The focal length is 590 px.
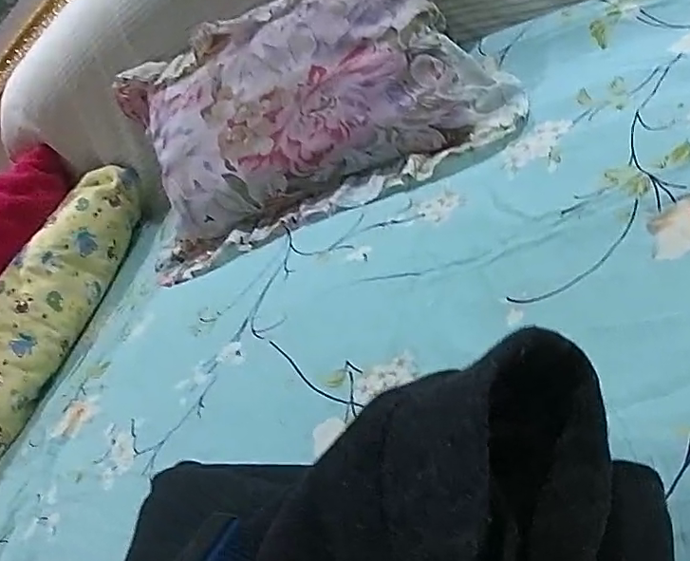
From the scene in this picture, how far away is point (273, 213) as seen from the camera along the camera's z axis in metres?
0.615

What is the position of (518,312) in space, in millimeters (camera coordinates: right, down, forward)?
(93, 17, 305)

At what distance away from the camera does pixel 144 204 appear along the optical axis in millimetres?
839

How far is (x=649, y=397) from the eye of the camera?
0.658 feet

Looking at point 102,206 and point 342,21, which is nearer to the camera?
point 342,21

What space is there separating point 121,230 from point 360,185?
1.378 ft

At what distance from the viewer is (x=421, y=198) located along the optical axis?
482mm

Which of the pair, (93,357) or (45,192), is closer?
(93,357)

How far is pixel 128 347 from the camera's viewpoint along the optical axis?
0.604 metres

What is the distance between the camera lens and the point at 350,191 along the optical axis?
0.553 m

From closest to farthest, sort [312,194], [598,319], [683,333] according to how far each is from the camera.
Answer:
[683,333]
[598,319]
[312,194]

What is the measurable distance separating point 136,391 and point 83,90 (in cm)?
46.6

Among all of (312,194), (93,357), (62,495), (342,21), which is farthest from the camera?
(93,357)

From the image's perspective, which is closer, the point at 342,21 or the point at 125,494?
the point at 125,494

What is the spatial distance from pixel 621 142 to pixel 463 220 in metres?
0.127

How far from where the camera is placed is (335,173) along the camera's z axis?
564 mm

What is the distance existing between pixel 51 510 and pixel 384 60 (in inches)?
19.75

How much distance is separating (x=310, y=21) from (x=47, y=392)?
53.7 cm

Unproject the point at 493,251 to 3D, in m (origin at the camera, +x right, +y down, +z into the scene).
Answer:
(0.095, -0.020, 0.369)

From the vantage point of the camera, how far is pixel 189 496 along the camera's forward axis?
24.0 centimetres

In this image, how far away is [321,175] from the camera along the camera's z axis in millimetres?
568

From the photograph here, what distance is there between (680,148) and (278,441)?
308 millimetres

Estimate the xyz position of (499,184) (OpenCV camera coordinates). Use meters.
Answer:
(0.114, -0.074, 0.427)
